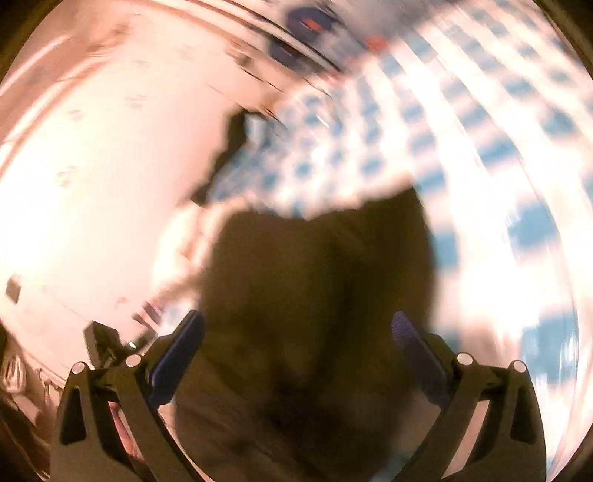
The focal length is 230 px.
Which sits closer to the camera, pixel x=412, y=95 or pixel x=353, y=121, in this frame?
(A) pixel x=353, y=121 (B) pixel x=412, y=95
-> (B)
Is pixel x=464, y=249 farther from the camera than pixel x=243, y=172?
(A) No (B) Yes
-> (A)
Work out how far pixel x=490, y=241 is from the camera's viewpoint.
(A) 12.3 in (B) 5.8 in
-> (B)
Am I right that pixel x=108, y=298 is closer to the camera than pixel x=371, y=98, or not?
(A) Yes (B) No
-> (B)
